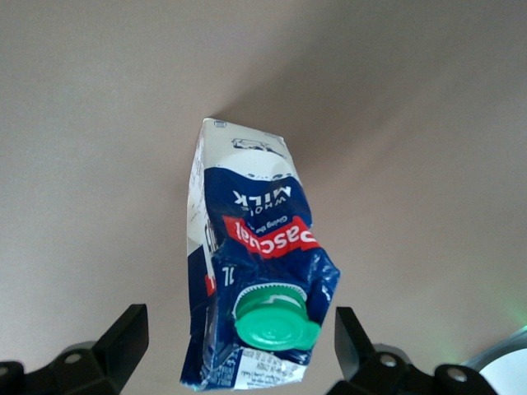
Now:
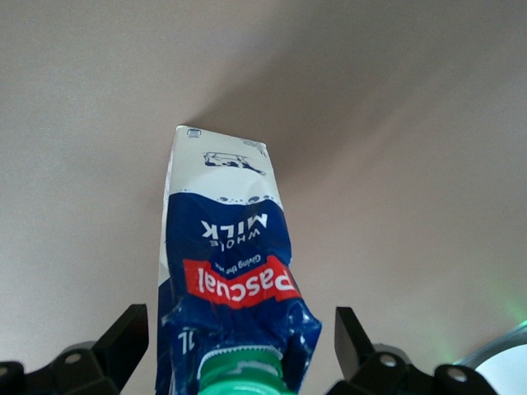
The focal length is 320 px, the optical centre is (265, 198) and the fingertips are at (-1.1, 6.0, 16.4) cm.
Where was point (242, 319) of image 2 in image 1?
[272, 266]
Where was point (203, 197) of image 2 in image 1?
[234, 172]
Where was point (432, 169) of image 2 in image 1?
[436, 168]
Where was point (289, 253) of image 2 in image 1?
[310, 219]
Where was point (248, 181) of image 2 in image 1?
[272, 162]
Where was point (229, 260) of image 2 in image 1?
[258, 222]
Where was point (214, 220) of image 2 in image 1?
[244, 191]
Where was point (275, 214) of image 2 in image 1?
[297, 188]
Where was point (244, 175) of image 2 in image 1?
[269, 157]
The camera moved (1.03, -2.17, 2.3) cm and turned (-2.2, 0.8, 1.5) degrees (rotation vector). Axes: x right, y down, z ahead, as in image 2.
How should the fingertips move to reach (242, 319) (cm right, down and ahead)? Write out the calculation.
In image 1: (272, 266)
Lens distortion: small
With the camera's turn undone = (272, 266) rotated by (2.2, -0.8, -1.5) degrees = (269, 253)
Disparity in y = 253 − 319 = -66 px
Pixels from centre = 253 − 198 = 55 px
Depth = (focal length × move down − pixels from centre × move ahead) / disparity = (320 × (-2.17) − 55 × 2.3) / (-66) = (-694.4 − 126.5) / (-66) = -820.9 / (-66) = 12.4 cm
Right of the camera = (x − centre x) × depth / focal length = (242 − 265) × 12.4 / 320 = -0.9 cm
Down from the camera = (y − centre y) × depth / focal length = (319 − 198) × 12.4 / 320 = 4.7 cm
From the fingertips = (right, down, depth) − fingertips = (-0.9, 4.7, 12.4) − (-1.1, 6.0, 16.4) = (0.2, -1.3, -4.0) cm
Would the fingertips close on that exact spot? maybe
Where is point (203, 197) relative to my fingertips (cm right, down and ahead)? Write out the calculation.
In image 1: (234, 172)
Lens distortion: small
With the camera's turn undone = (234, 172) rotated by (2.2, -0.8, -1.5) degrees = (229, 160)
Disparity in y = 160 − 197 = -37 px
Pixels from centre = 160 − 198 = -38 px
Depth = (focal length × move down − pixels from centre × move ahead) / disparity = (320 × (-2.17) − (-38) × 2.3) / (-37) = (-694.4 − (-87.4)) / (-37) = -607 / (-37) = 16.4 cm
Right of the camera = (x − centre x) × depth / focal length = (203 − 265) × 16.4 / 320 = -3.2 cm
Down from the camera = (y − centre y) × depth / focal length = (197 − 198) × 16.4 / 320 = -0.1 cm
From the fingertips = (right, down, depth) − fingertips = (-3.2, -0.1, 16.4) − (-1.1, 6.0, 16.4) = (-2.1, -6.1, 0.0) cm
Would the fingertips close on that exact spot? no
